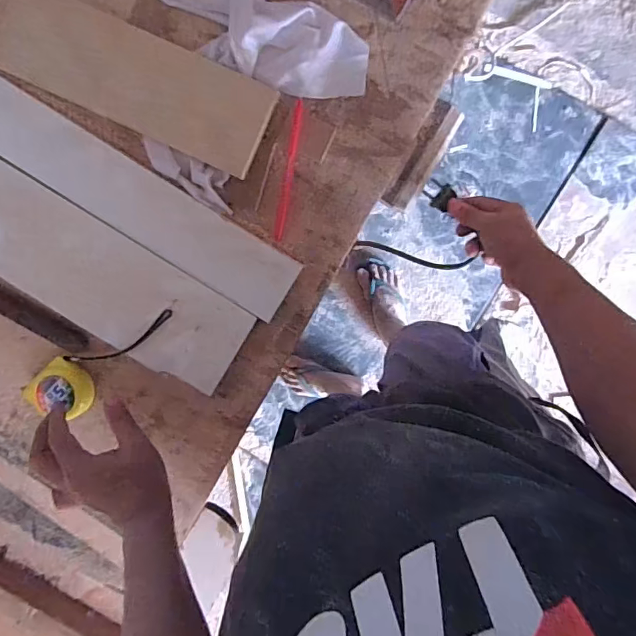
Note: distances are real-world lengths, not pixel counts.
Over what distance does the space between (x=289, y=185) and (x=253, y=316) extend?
0.15 m

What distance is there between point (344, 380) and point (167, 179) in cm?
83.4

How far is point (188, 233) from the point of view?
0.54 metres

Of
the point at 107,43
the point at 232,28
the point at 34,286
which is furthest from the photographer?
the point at 34,286

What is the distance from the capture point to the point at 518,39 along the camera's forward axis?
119.6cm

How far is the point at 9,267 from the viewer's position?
580mm

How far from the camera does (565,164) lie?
1230mm

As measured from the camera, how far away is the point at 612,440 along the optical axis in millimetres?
405

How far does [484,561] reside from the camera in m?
0.21

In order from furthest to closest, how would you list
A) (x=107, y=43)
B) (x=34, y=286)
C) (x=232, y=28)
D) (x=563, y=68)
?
(x=563, y=68) > (x=34, y=286) > (x=107, y=43) > (x=232, y=28)

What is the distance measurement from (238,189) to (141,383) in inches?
10.68

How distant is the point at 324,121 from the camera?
1.711 feet

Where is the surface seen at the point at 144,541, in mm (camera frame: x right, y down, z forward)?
(-162, 207, 475)

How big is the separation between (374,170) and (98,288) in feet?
1.12

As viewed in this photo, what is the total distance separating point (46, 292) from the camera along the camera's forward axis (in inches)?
22.87

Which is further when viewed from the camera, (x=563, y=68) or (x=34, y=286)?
(x=563, y=68)

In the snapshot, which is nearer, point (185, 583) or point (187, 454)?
point (185, 583)

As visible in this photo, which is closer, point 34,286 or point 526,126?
point 34,286

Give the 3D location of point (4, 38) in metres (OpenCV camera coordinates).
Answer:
(-0.349, -0.313, 0.530)

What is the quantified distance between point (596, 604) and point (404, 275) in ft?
3.87

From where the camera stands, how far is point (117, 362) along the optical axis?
60.4 centimetres

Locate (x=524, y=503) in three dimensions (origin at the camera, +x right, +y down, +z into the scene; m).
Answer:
(0.104, 0.092, 0.249)

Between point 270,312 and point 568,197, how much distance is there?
104.0cm
